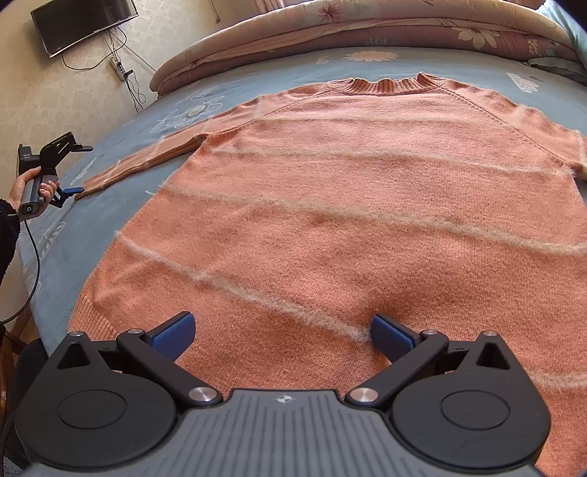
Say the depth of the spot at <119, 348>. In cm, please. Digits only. 7.9
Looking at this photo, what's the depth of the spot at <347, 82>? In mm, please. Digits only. 412
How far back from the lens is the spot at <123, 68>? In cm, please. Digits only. 134.2
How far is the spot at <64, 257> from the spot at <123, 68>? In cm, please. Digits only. 180.2
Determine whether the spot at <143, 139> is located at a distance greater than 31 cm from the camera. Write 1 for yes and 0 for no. 1
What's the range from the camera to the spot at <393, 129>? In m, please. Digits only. 0.273
